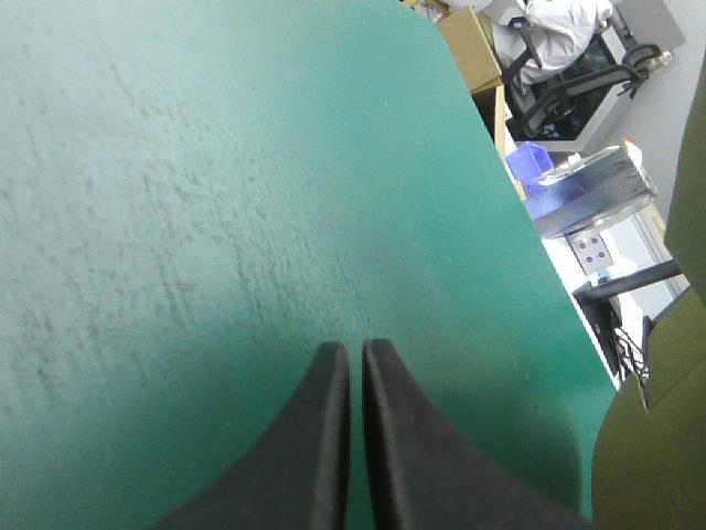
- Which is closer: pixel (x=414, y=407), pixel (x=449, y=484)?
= pixel (x=449, y=484)
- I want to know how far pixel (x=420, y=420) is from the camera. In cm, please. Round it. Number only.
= 8
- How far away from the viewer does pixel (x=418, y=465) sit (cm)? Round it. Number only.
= 7
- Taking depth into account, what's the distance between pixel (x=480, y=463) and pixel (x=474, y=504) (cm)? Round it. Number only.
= 1
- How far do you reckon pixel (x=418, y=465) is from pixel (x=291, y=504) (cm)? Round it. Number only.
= 2
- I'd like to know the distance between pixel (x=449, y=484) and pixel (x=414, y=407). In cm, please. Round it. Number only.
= 2
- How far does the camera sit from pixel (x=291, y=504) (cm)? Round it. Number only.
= 6
